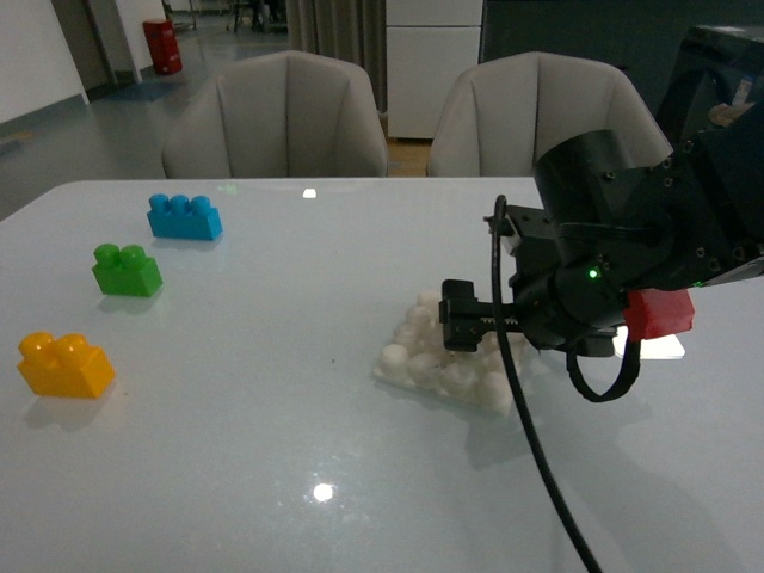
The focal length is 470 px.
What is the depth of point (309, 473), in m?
0.374
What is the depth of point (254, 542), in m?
0.326
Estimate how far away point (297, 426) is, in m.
0.407
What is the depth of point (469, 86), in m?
0.972
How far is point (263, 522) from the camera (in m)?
0.339
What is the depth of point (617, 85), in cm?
96.6
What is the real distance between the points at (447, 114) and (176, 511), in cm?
85.3
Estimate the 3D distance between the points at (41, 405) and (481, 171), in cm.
85.1
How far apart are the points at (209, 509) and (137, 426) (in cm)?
12.0
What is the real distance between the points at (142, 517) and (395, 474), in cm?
19.1
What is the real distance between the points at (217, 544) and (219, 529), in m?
0.012
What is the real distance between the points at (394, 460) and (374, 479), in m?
0.024
